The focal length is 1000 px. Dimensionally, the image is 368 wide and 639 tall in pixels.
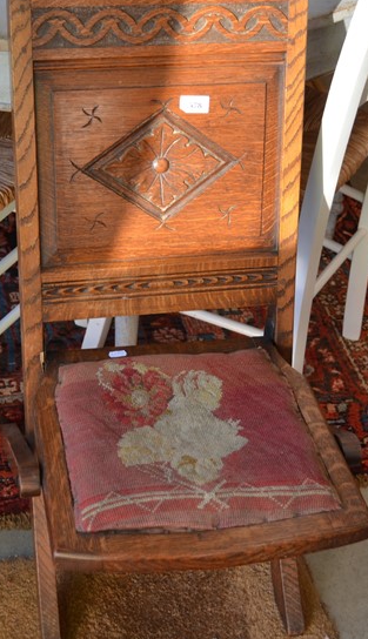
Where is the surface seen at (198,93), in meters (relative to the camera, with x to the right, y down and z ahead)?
(0.02, -0.31, 1.36)

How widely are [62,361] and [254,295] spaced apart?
0.30 metres

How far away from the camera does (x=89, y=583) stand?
64.9 inches

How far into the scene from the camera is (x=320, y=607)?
1.64 metres

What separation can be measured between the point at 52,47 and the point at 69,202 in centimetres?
21

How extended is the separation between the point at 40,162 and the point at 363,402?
3.22 feet

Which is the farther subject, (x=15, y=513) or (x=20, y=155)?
(x=15, y=513)

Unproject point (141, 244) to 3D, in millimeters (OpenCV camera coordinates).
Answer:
(-60, -107, 1426)

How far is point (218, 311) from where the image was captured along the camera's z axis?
7.50ft

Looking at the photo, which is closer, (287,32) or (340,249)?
(287,32)

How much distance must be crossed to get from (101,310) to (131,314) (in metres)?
0.04

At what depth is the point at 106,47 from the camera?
130cm

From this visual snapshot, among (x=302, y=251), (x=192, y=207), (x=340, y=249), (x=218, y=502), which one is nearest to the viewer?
(x=218, y=502)

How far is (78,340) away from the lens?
2.17 m

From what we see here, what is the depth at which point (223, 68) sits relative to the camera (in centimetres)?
136

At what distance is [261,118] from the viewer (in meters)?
1.39

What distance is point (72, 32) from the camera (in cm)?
128

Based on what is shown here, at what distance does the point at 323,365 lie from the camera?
2155 mm

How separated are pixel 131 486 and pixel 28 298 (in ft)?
1.10

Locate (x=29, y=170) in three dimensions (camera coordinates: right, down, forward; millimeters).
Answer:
(-204, -197, 1324)

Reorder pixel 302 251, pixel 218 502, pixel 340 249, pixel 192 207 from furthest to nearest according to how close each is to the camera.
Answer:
1. pixel 340 249
2. pixel 302 251
3. pixel 192 207
4. pixel 218 502

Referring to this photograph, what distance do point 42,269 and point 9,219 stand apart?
1207 millimetres
